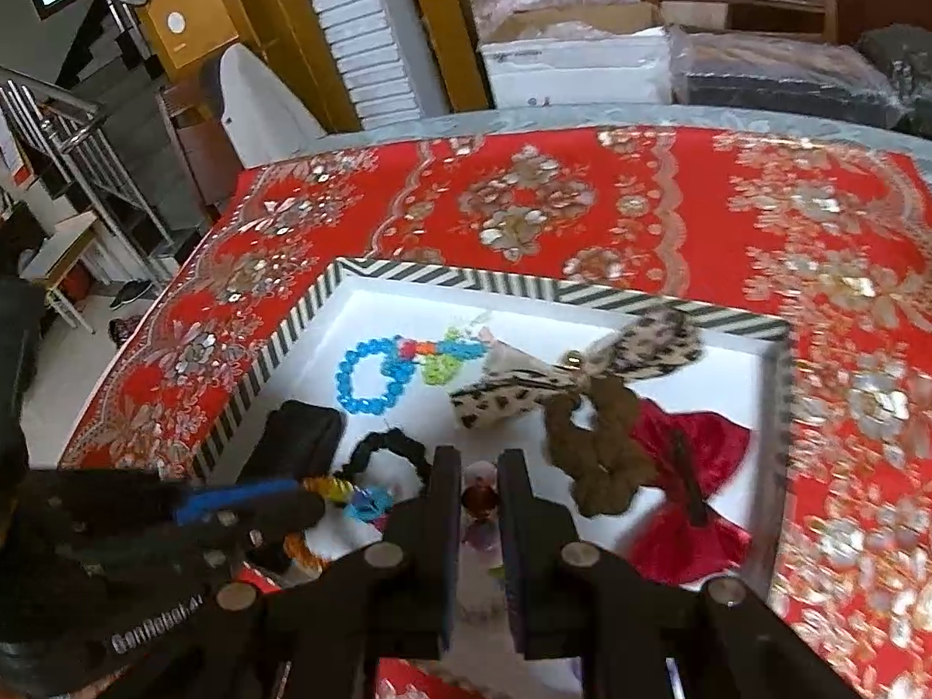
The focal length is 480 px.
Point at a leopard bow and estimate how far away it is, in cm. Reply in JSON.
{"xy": [662, 342], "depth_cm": 23.1}
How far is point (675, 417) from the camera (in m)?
0.23
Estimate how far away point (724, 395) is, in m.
0.25
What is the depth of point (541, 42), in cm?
53.6
